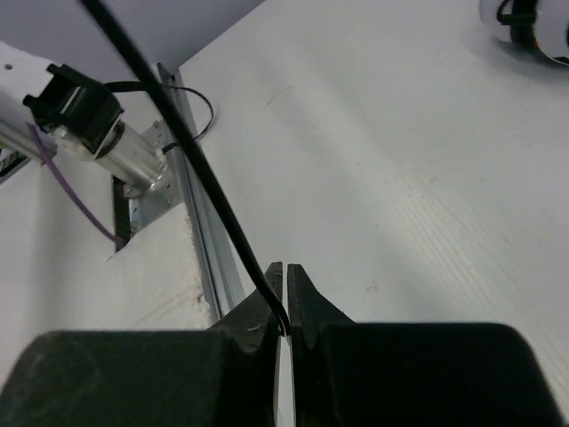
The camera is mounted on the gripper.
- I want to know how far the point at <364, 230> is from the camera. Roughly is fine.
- About 32 cm
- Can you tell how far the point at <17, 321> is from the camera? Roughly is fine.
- About 50 cm
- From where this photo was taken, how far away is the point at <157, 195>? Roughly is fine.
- About 47 cm
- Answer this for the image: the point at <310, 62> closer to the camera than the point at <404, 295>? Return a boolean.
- False
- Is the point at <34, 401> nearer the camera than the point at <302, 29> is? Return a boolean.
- True
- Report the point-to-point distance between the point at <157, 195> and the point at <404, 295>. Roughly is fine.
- About 35 cm
